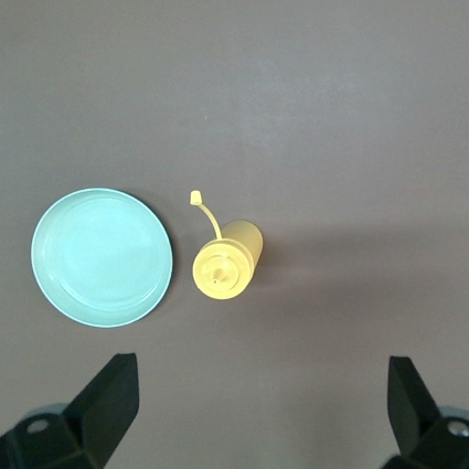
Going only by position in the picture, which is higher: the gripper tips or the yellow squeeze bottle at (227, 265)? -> The yellow squeeze bottle at (227, 265).
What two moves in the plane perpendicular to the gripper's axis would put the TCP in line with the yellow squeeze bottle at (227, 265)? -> Left by 55 millimetres; down by 27 millimetres.
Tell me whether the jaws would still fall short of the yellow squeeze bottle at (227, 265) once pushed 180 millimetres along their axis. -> Yes.
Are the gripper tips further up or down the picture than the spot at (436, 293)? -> Down.
